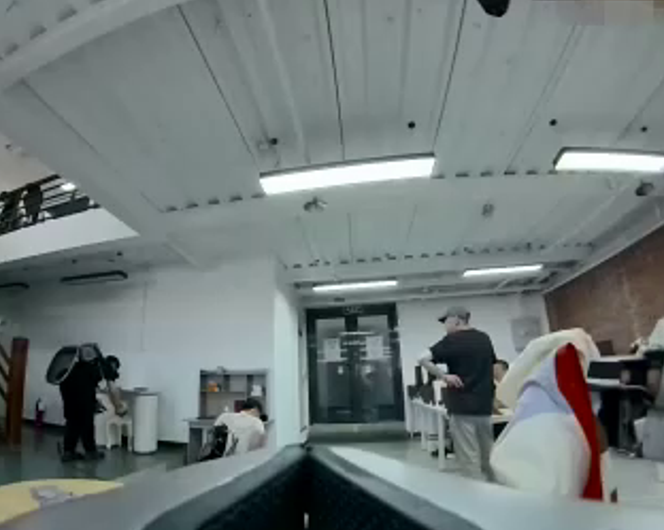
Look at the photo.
The photo places pixel (x=152, y=41) at a depth of 4.8 feet.
Pixel (x=316, y=316) has a depth from the camera of 20.3 feet.
Of the pair pixel (x=269, y=120) and pixel (x=196, y=279), the one farther out is pixel (x=196, y=279).
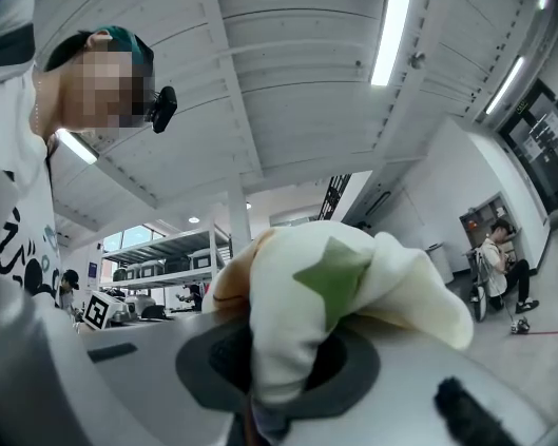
The photo places pixel (x=138, y=177) at a depth of 6.2 feet.
Pixel (x=369, y=162) has a depth from the camera of 7.9 feet.
Of the pair pixel (x=397, y=199) and pixel (x=327, y=205), the one farther out is pixel (x=327, y=205).
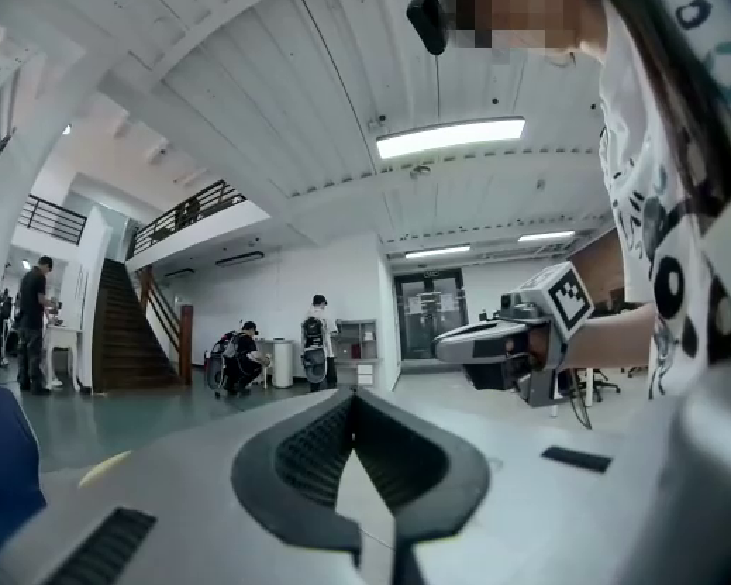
The photo places pixel (x=396, y=165) at a depth of 7.3 feet.
Pixel (x=488, y=271) has a depth from the camera of 16.4 feet.
Of the pair pixel (x=457, y=316) and pixel (x=224, y=191), the one farther out is pixel (x=457, y=316).
